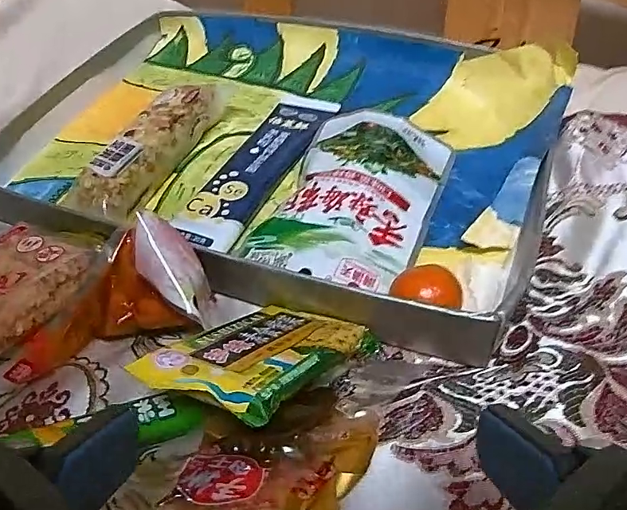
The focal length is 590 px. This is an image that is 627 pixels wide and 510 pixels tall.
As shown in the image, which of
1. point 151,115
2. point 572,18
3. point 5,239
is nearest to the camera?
point 5,239

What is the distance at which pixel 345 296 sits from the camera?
0.259 meters

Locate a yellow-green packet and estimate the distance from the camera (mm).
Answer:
(254, 357), 215 mm

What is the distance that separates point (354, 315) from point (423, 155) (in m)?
0.138

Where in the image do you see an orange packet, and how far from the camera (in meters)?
(150, 294), 0.260 meters

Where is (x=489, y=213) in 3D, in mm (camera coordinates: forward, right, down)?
(315, 96, -23)

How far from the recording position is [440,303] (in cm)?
25.5

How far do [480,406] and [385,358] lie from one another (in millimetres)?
51

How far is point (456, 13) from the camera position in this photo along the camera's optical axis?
19.26 inches

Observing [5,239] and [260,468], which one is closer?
[260,468]

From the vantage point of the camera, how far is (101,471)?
10.5 centimetres

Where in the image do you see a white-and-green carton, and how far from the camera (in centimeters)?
(358,205), 30.8 centimeters

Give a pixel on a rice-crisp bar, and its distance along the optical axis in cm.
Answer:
(142, 150), 34.4 cm

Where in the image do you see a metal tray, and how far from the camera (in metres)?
(366, 314), 0.259 metres

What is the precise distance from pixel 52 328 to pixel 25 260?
0.151ft

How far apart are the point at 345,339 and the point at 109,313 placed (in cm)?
10.8

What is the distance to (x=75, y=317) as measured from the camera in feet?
0.859

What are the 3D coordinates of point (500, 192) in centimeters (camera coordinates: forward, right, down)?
(32.5, 10.6, -3.6)

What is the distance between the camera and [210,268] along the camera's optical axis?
28.5 cm

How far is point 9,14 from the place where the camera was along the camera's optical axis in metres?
0.480

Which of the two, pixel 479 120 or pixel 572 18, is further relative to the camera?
pixel 572 18

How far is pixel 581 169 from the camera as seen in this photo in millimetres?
341

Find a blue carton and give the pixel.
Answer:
[258,165]
